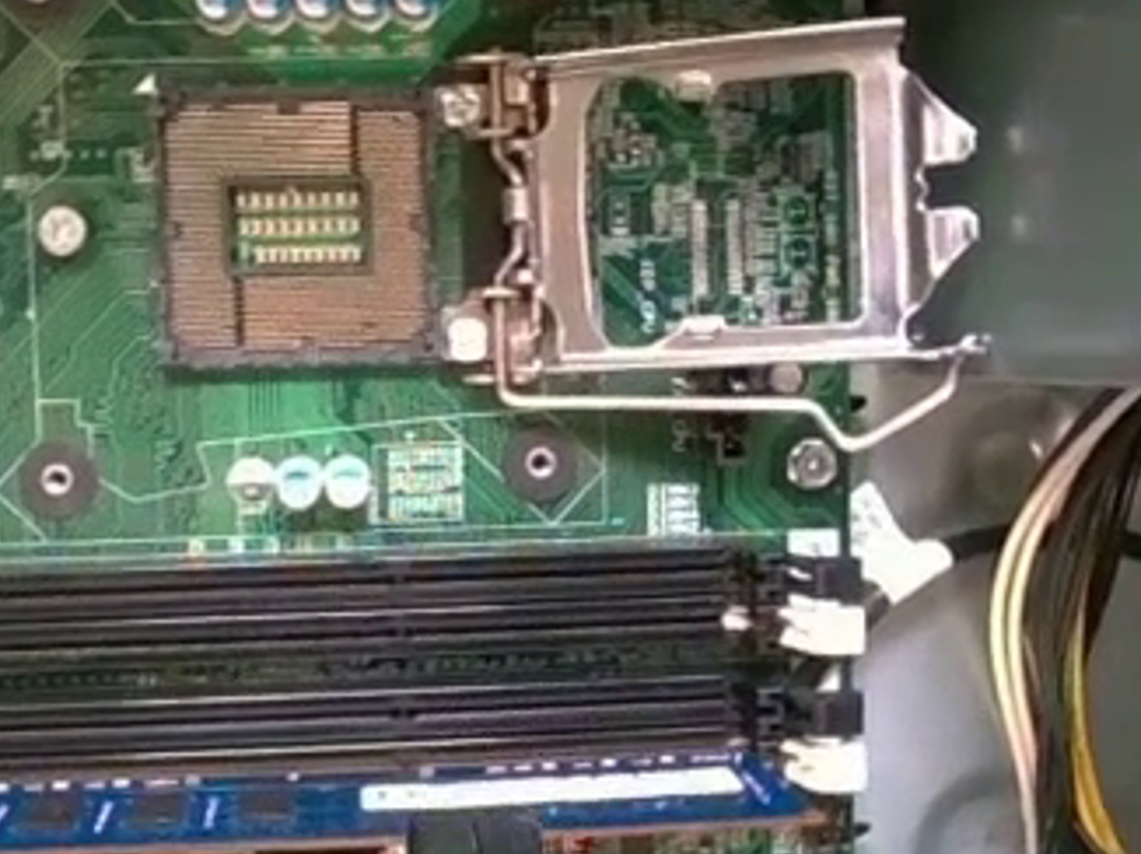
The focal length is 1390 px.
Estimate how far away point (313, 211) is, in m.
0.212
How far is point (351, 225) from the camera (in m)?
0.212
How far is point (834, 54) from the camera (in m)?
0.195
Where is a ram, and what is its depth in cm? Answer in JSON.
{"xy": [306, 810], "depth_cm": 19.5}
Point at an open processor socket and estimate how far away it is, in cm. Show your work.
Pixel: (306, 225)
Edges: (295, 99), (295, 365)
Size in pixels = 365 - 99 = 266 px
Real size: about 4.1 cm
Depth = focal length * real size / size in pixels = 1390 * 4.1 / 266 = 21.4 cm
